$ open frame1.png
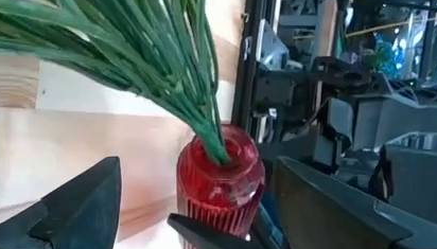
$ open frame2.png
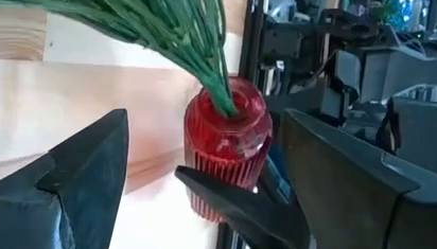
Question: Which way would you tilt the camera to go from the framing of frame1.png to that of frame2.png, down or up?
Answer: Down

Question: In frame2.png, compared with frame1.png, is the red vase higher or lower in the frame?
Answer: Higher

